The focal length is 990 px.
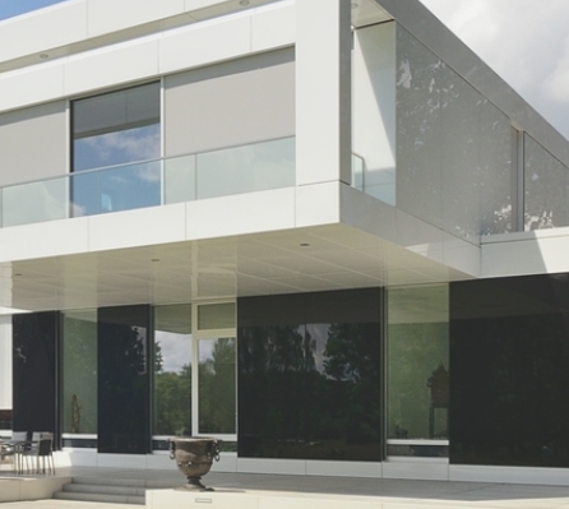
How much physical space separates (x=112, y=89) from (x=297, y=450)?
26.3 feet

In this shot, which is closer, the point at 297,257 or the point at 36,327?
the point at 297,257

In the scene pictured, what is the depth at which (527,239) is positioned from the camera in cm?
1789

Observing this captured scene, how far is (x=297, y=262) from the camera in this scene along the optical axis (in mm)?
16459

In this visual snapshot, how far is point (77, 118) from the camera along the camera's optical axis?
19878mm

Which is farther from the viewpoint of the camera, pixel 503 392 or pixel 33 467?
pixel 33 467

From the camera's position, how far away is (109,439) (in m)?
22.2

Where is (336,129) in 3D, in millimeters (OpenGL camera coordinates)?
(697, 1697, -13633)

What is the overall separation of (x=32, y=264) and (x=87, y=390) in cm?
653

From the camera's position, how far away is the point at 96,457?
22.4 m

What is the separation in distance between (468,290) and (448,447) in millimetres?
2931

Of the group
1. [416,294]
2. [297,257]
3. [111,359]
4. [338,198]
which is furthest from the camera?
[111,359]

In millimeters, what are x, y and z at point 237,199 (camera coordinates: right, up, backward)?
(-674, 782, -14235)

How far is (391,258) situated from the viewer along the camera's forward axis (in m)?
16.2

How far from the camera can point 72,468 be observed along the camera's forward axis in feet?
71.6

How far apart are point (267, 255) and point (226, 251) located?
697 mm

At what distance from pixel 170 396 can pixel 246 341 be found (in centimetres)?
249

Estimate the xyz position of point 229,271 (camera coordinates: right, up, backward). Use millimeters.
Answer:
(-980, -296, -17340)

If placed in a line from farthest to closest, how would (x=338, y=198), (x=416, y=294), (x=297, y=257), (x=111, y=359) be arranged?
(x=111, y=359) > (x=416, y=294) > (x=297, y=257) > (x=338, y=198)

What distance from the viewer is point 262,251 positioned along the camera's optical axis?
1555cm

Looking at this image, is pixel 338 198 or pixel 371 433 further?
pixel 371 433

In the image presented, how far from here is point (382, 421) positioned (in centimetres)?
1883

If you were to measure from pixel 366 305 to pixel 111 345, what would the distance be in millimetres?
6543
